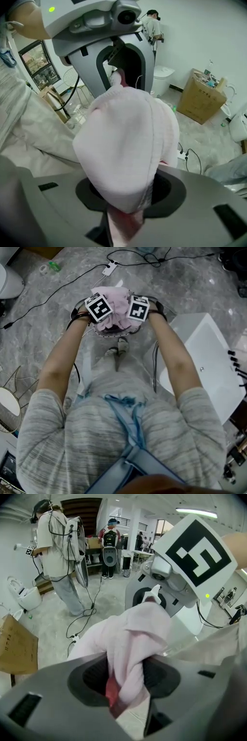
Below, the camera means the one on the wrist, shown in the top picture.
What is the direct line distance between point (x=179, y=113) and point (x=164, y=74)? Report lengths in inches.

Approximately 30.6 in

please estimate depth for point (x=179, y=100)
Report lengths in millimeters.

Approximately 1364 mm

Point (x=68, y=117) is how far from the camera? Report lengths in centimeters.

Approximately 131.7 cm

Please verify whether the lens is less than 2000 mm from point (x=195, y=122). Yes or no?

Yes

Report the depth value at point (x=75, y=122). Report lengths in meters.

Approximately 1.265 m

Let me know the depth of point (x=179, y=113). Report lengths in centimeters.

Approximately 115.6 cm

